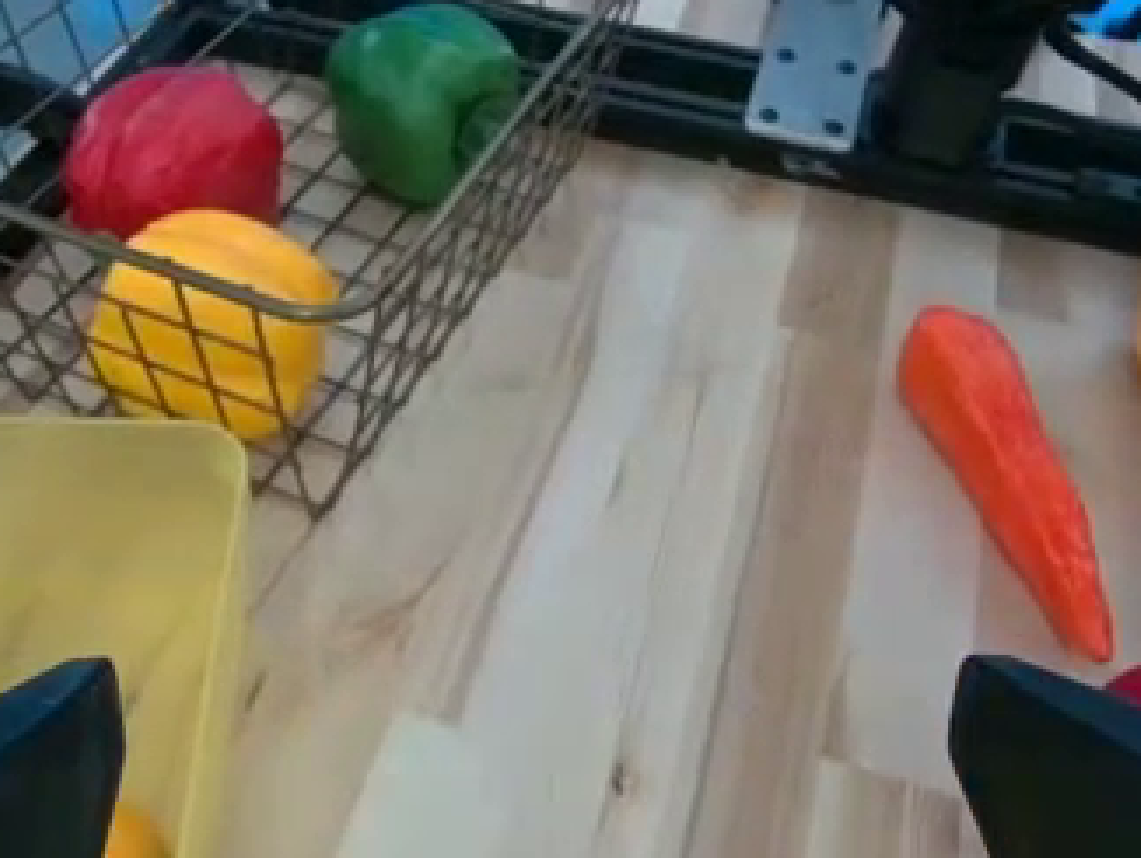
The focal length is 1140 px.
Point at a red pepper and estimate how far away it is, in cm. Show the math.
Position in the image: (180, 141)
Opposite edges: (66, 159), (282, 139)
Apparent span = √((282 - 66)² + (159 - 139)²) = 217 px
Real span ≈ 8.5 cm
Distance = focal length · real span / apparent span = 1140 · 8.5 / 217 = 44.7 cm
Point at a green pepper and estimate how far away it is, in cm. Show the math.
Position in the image: (418, 75)
Opposite edges: (355, 164), (474, 13)
Apparent span = √((474 - 355)² + (164 - 13)²) = 192 px
Real span ≈ 8.0 cm
Distance = focal length · real span / apparent span = 1140 · 8.0 / 192 = 47.5 cm
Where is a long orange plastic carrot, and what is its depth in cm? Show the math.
Position in the image: (964, 386)
Opposite edges: (921, 316), (1108, 604)
Apparent span = √((1108 - 921)² + (604 - 316)²) = 343 px
Real span ≈ 12.5 cm
Distance = focal length · real span / apparent span = 1140 · 12.5 / 343 = 41.5 cm
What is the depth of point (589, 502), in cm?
41.7
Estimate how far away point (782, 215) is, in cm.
52.0
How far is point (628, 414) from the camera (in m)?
0.44
